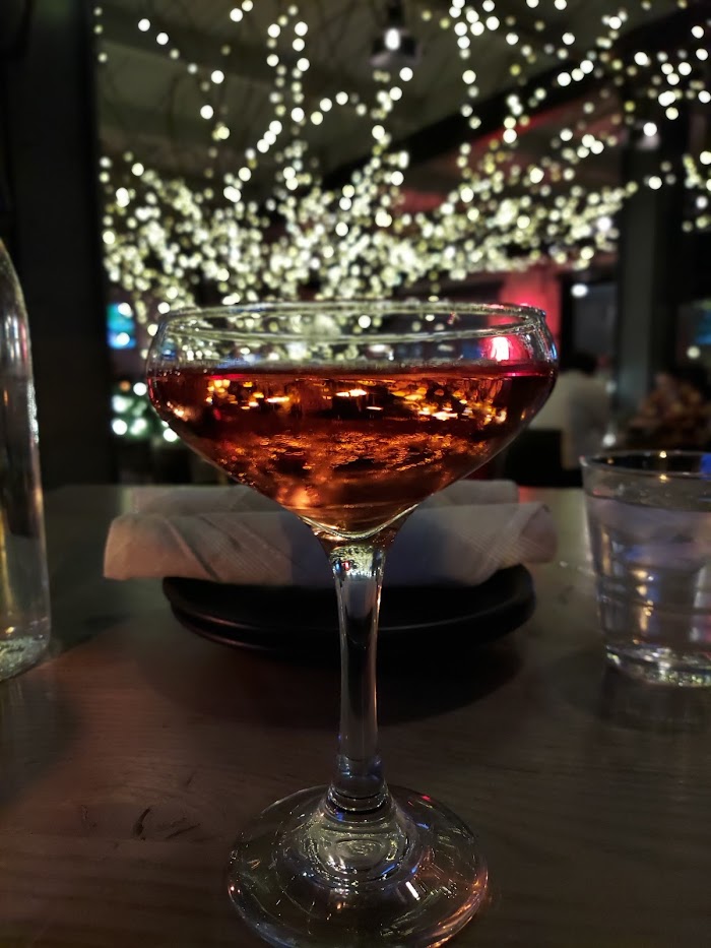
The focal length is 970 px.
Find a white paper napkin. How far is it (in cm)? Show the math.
Position in the image: (296, 554)
Endpoints: (107, 542), (555, 535)
Size in the image = √((555 - 107)² + (542 - 535)²) = 448 px
True size ≈ 16.7 cm
Depth = focal length · true size / size in the image = 970 · 16.7 / 448 = 36.2 cm
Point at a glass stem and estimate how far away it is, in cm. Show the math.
Position in the image: (359, 680)
Endpoints: (359, 544), (359, 812)
Size in the image = 812 - 544 = 268 px
True size ≈ 7.3 cm
Depth = focal length · true size / size in the image = 970 · 7.3 / 268 = 26.4 cm
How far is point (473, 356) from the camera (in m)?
0.251
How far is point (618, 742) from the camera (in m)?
0.294
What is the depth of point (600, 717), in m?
0.309
